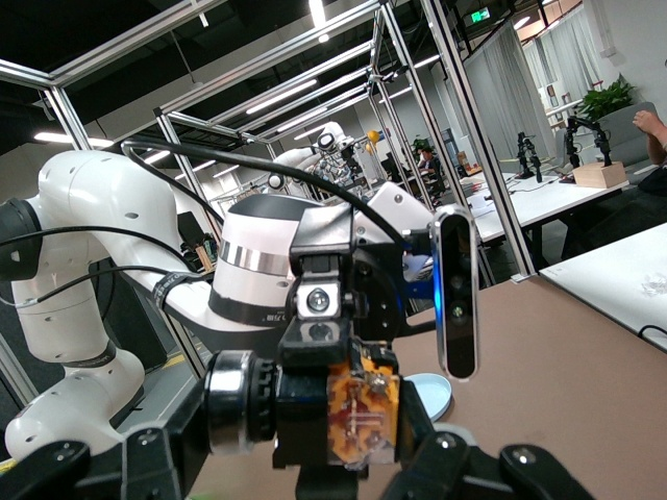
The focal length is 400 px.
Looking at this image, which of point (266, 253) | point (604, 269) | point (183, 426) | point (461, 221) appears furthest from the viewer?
point (604, 269)

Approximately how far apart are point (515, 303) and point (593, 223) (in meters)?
1.529

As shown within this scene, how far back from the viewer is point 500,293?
4.169 ft

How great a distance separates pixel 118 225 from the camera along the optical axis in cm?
44.5

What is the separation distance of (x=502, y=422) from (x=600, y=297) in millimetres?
483

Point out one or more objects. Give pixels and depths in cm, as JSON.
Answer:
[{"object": "switch", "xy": [365, 418], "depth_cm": 13.1}]

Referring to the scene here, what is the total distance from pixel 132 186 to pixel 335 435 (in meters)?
0.429

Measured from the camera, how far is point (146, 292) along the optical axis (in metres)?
0.419

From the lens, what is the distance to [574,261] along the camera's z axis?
125.8 cm

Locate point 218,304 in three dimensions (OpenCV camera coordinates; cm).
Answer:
(-9.6, 4.3, 32.9)

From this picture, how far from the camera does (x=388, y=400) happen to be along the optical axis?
0.431ft

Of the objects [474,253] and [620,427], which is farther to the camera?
[620,427]

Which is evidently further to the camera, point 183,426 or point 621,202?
point 621,202

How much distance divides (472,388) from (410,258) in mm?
752

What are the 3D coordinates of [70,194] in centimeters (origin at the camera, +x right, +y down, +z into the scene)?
(-30.5, -6.6, 45.9)

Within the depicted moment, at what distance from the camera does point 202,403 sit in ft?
0.444

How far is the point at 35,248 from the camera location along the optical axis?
49.8cm

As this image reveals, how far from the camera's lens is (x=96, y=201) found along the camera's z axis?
0.451 metres
